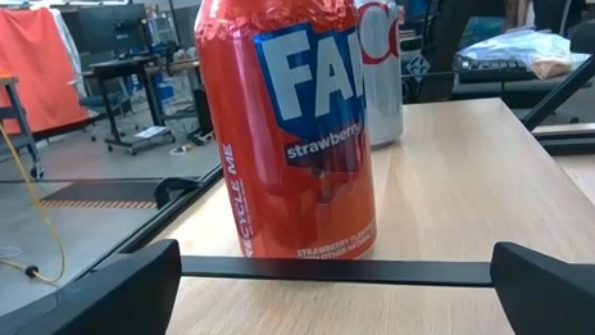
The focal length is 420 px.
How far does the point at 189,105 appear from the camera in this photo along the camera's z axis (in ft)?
17.860

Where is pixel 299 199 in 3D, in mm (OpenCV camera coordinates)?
(1, 15, 189)

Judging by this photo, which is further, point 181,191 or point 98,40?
point 98,40

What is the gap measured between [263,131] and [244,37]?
0.039 m

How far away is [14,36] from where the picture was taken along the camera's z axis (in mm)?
4953

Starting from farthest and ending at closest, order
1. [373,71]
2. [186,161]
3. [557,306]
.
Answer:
1. [186,161]
2. [373,71]
3. [557,306]

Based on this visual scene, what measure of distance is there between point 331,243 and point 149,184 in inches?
144.20

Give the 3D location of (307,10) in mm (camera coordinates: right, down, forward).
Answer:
(4, -64, 172)

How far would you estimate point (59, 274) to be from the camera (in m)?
2.382

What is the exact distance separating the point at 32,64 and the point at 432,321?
6.093 m

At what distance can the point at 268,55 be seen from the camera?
17.1 cm

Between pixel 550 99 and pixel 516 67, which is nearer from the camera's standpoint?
pixel 550 99

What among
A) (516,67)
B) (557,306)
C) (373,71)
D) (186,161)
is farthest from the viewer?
(186,161)

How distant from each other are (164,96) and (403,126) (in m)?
5.483

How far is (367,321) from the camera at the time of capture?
0.460 feet

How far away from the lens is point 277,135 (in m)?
0.180

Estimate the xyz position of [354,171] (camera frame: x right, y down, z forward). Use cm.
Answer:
(2.7, 0.2, 19.5)

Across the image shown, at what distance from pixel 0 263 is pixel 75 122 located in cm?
322.7

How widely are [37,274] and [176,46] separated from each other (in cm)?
333.6

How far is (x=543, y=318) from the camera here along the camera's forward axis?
86mm

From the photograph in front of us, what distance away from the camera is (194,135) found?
4.768 meters

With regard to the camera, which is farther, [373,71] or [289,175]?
[373,71]

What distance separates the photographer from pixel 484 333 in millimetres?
127
